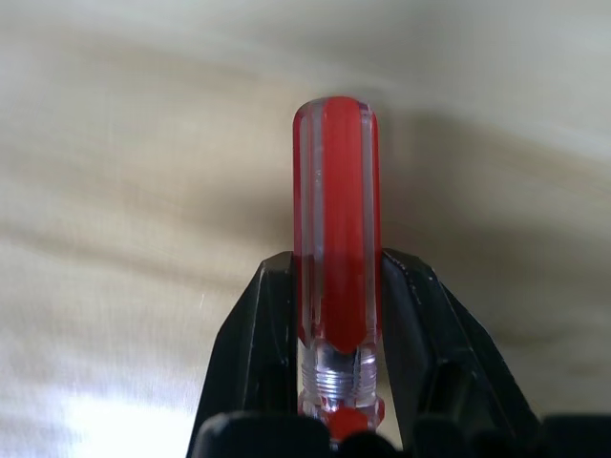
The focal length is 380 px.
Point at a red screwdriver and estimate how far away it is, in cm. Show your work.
Pixel: (335, 257)
Endpoints: (334, 96), (339, 412)
Size in the image = sqrt((339 - 334)^2 + (412 - 96)^2) = 316 px
Actual size: about 7.9 cm
Depth = focal length * actual size / size in the image = 380 * 7.9 / 316 = 9.5 cm
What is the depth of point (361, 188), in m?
0.093
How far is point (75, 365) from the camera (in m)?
0.112
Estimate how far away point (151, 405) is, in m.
0.111
